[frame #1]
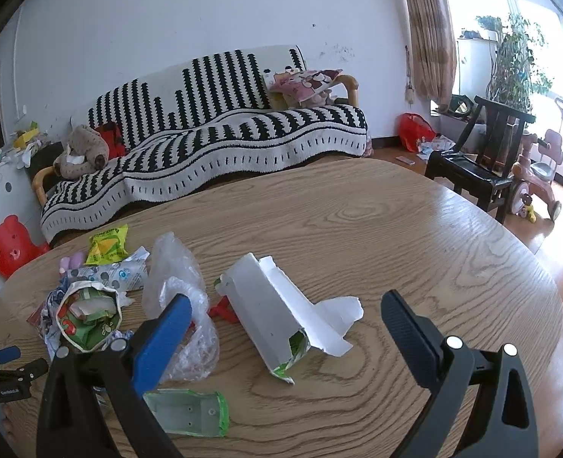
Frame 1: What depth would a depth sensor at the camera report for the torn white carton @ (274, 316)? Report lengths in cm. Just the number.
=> 15.8
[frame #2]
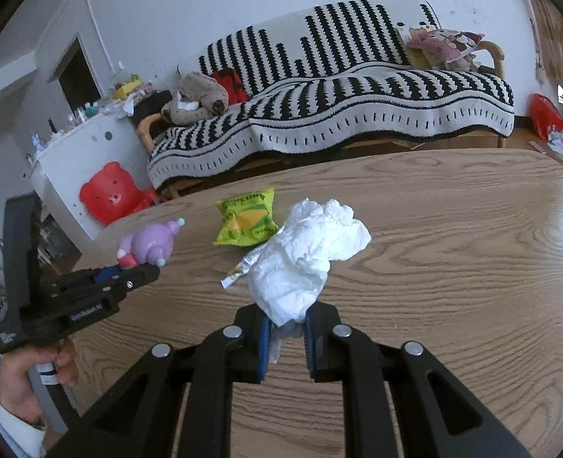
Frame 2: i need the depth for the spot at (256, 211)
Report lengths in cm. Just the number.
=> 25.4
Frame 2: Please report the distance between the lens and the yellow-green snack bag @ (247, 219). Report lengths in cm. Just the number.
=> 25.2
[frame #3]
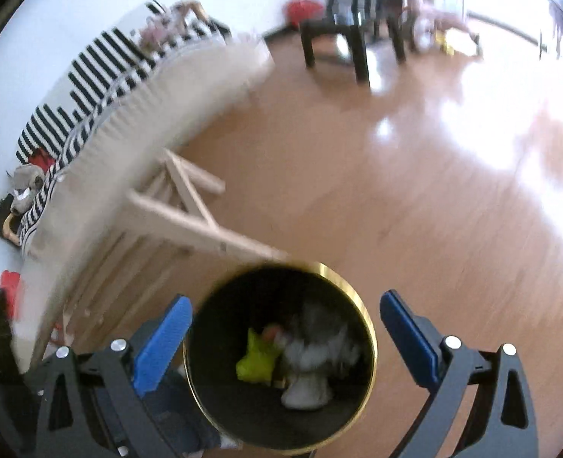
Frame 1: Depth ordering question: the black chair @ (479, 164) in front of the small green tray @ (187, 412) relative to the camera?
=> No.
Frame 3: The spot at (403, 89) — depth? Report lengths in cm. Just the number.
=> 78.9
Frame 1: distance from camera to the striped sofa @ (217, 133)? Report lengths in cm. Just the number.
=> 84.8
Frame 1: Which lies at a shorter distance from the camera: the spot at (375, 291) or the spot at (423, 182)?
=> spot at (375, 291)
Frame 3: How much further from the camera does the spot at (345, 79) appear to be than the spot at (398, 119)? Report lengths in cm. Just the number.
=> 22.4
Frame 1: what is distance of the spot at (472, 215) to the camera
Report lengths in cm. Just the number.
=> 26.9
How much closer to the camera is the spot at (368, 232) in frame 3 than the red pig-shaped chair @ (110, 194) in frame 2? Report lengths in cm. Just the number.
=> 47.9
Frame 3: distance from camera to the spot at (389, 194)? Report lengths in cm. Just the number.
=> 59.2
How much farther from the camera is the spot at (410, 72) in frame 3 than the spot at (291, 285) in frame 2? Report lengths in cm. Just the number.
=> 74.2
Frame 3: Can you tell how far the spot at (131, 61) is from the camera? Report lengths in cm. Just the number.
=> 91.3
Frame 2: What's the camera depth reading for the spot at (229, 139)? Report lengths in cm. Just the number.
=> 81.6
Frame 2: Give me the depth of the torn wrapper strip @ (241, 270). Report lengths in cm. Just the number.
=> 24.3
